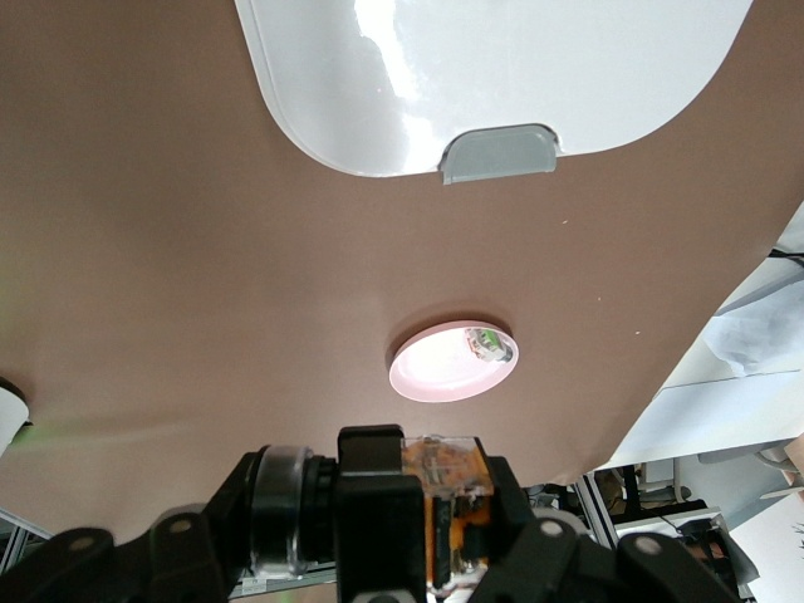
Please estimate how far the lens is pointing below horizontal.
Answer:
40 degrees
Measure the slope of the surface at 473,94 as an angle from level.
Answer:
1 degree
